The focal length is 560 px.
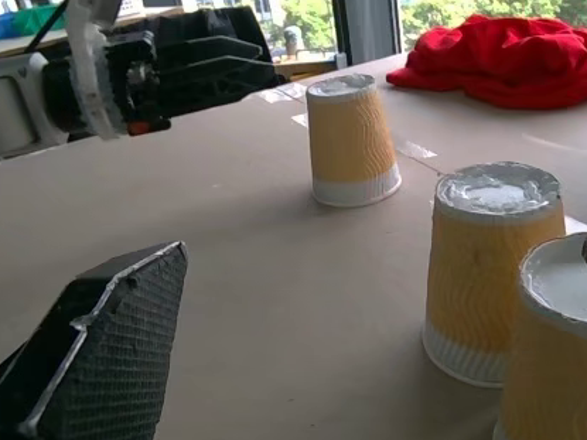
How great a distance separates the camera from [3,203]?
1.905 ft

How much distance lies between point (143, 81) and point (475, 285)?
0.741 feet

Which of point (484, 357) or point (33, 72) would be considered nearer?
point (484, 357)

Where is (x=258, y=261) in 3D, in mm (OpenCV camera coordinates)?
(-23, 27, 379)

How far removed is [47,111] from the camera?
35.2 centimetres

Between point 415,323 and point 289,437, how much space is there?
8.9 centimetres

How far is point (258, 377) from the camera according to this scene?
0.284 m

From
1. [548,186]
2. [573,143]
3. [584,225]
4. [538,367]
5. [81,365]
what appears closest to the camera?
[81,365]

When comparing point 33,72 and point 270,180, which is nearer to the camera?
point 33,72

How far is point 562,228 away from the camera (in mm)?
228

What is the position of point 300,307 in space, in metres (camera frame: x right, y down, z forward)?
(0.005, 0.050, 0.325)

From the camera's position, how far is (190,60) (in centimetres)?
34.9

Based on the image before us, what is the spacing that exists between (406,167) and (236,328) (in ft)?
0.711

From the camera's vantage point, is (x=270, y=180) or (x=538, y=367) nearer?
(x=538, y=367)

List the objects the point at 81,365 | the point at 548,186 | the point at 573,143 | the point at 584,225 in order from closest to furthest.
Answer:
the point at 81,365 < the point at 548,186 < the point at 584,225 < the point at 573,143

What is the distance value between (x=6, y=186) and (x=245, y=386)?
0.468 meters

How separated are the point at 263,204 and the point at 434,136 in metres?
0.179

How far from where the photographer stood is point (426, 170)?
45.2cm

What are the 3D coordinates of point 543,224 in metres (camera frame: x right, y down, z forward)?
(0.101, 0.002, 0.219)

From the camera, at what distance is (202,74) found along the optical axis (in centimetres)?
34.7

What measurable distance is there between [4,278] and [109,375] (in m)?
0.408

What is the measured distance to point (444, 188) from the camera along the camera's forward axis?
0.807ft

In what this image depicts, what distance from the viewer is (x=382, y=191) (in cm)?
41.6
